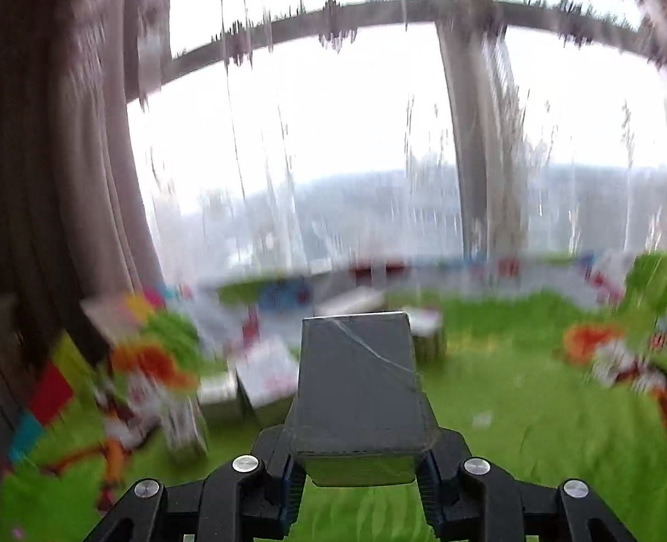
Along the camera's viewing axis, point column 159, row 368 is 42.3 centimetres out.
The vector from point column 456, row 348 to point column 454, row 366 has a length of 4.6 centimetres.
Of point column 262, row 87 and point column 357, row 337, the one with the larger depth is point column 262, row 87.
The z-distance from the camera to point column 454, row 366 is 36.6 centimetres.
